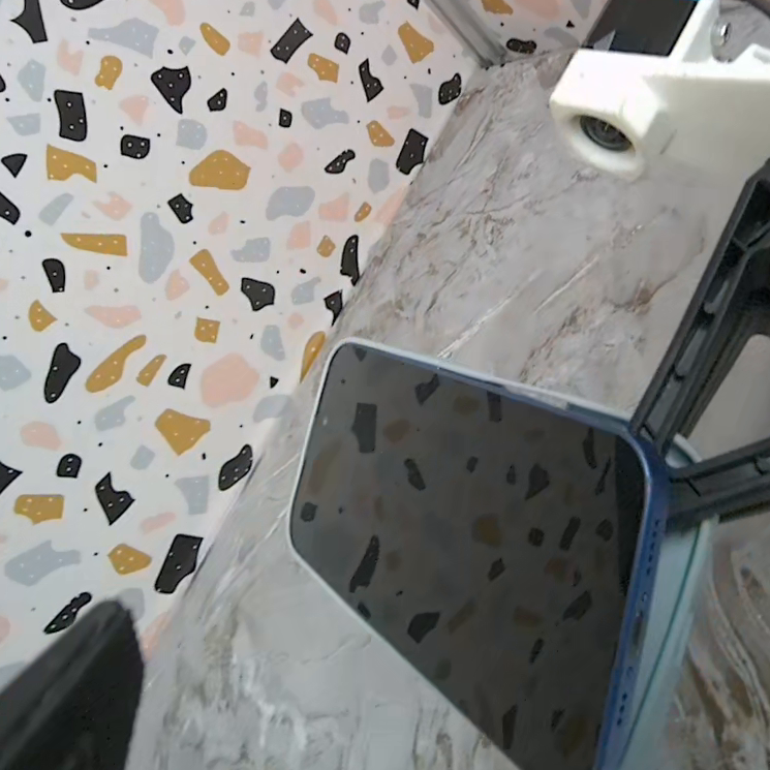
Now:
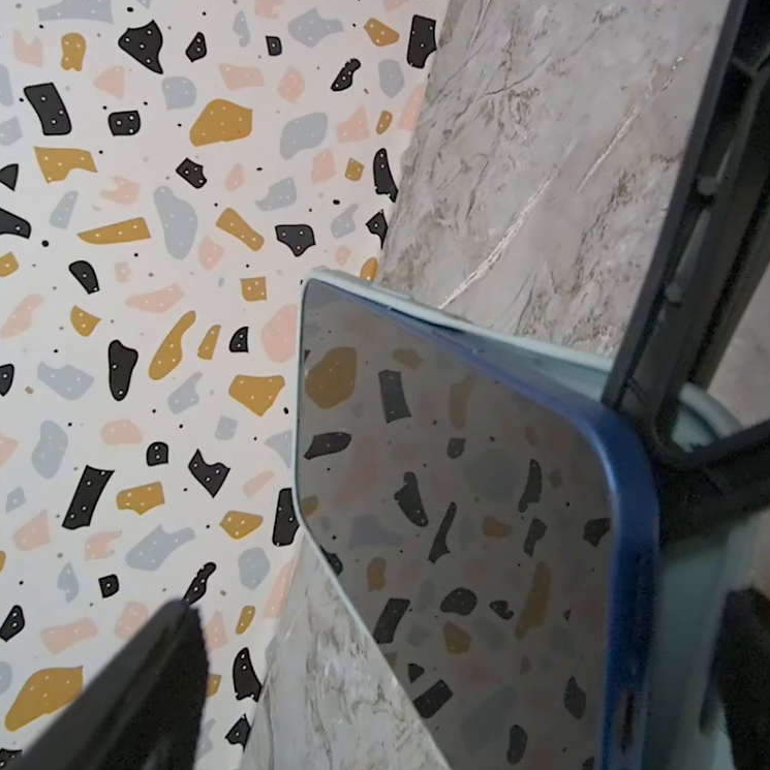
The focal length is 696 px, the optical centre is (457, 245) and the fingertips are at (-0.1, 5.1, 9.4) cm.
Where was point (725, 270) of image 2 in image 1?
[708, 366]
